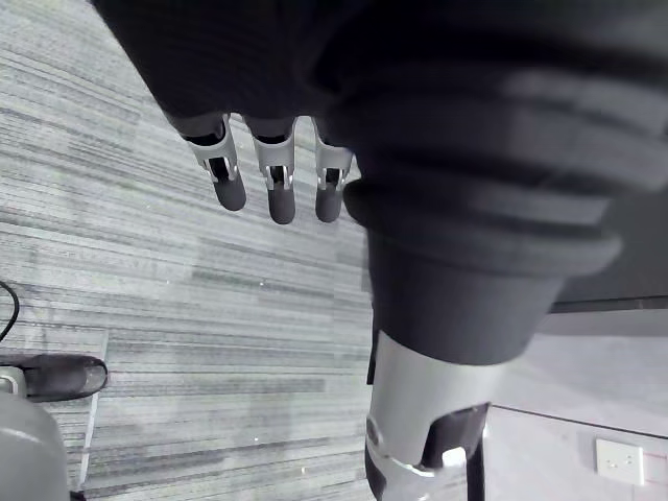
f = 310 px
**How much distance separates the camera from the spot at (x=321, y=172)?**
15.1 cm

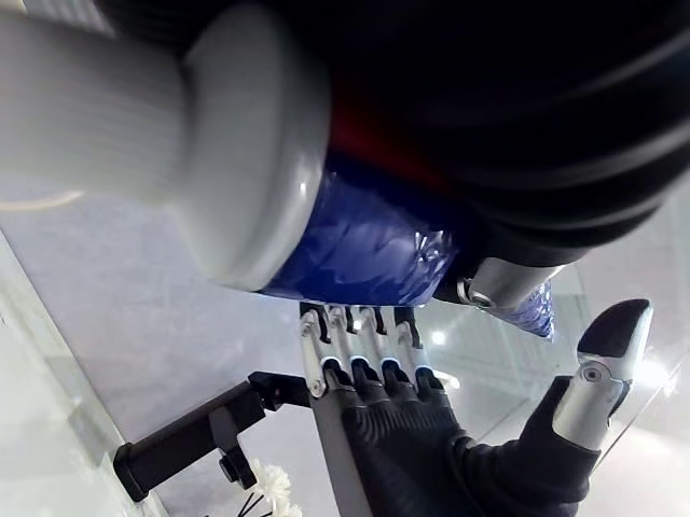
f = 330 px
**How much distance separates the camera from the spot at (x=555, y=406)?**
14.9 cm

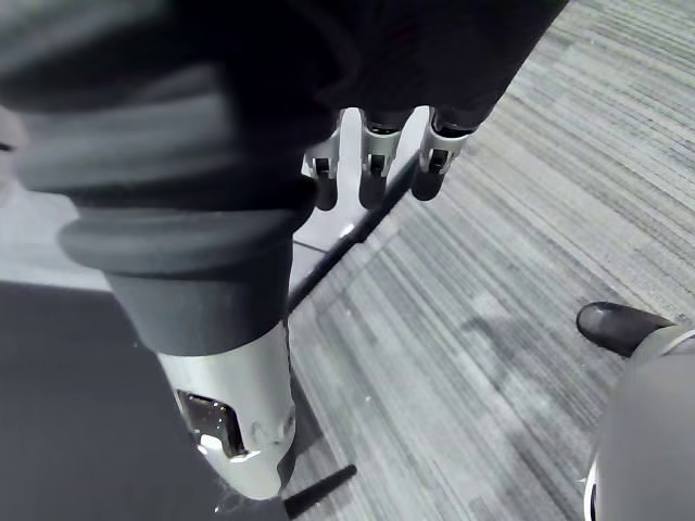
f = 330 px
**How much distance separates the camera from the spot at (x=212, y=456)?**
8.2 cm

